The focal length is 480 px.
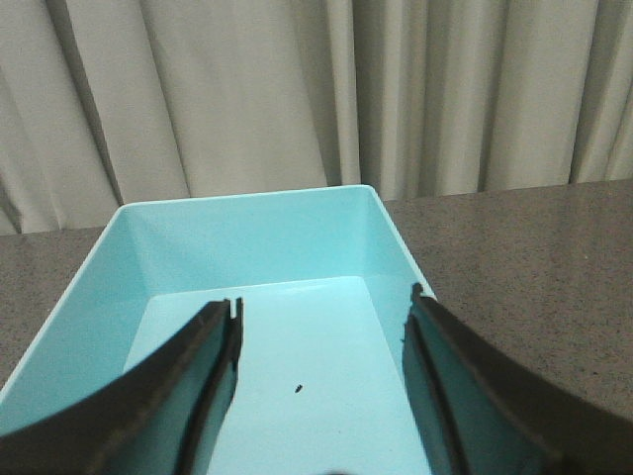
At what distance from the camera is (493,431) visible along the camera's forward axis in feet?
0.236

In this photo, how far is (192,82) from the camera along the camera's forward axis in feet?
1.990

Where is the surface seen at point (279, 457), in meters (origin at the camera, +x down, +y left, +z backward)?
(0.158, 0.025, -0.319)

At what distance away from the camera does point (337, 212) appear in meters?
0.471

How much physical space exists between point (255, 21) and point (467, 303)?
0.384 metres

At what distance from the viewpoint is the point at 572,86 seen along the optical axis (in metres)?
0.647

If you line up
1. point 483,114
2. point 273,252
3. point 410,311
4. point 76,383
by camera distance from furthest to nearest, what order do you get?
point 483,114 > point 273,252 > point 76,383 > point 410,311

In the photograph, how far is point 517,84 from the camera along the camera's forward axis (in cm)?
65.8

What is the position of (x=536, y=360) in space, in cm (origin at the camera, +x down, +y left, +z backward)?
(11.5, -17.3, -38.7)

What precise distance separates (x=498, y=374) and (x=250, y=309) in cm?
40.1

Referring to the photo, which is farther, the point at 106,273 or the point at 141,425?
the point at 106,273

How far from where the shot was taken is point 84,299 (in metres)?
0.346

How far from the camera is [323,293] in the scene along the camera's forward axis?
48.0 centimetres

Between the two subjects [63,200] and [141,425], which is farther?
[63,200]

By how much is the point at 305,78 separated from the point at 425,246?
0.257m

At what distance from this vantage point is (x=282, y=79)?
0.592 m

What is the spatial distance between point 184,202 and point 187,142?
8.02 inches

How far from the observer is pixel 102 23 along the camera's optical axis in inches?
20.89

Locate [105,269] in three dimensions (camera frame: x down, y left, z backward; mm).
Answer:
(43, 169, -388)

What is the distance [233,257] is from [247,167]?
0.197m

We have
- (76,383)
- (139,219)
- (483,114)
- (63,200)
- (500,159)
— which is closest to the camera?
(76,383)

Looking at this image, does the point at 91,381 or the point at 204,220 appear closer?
the point at 91,381

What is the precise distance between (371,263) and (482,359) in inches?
14.60
